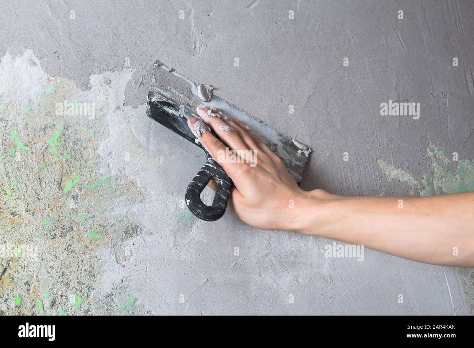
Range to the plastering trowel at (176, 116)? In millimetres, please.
approximately 588 millimetres

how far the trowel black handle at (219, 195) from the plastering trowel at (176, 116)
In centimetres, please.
approximately 11.1 centimetres

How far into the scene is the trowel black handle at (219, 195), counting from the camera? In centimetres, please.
approximately 56.5 centimetres

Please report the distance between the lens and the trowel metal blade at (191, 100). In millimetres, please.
approximately 606 millimetres

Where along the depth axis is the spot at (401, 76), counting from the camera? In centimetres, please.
approximately 70.9 centimetres

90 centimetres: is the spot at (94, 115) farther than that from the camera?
nope

